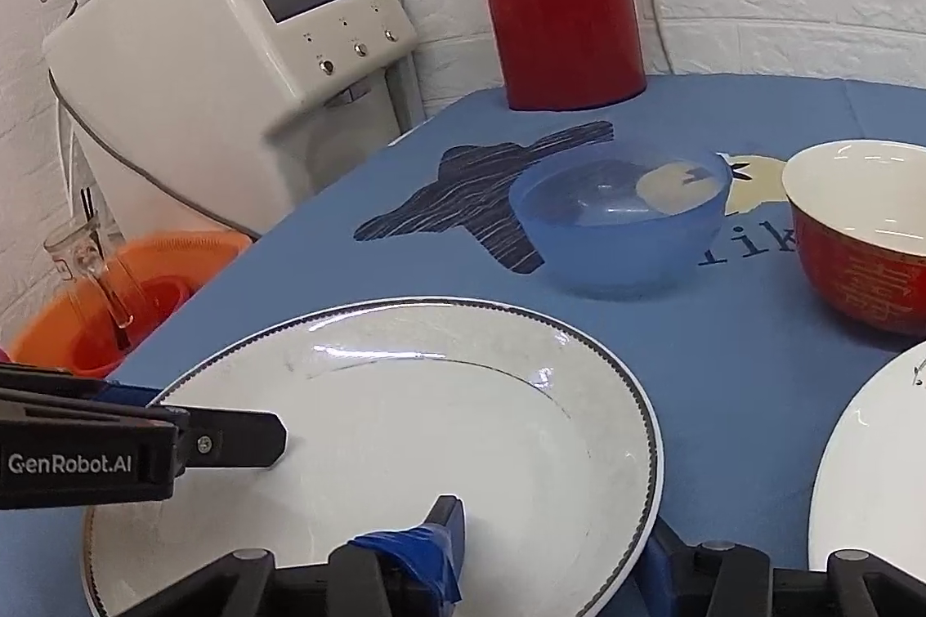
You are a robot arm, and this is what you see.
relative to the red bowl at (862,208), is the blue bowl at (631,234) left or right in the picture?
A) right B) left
B)

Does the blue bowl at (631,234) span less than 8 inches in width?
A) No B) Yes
B)

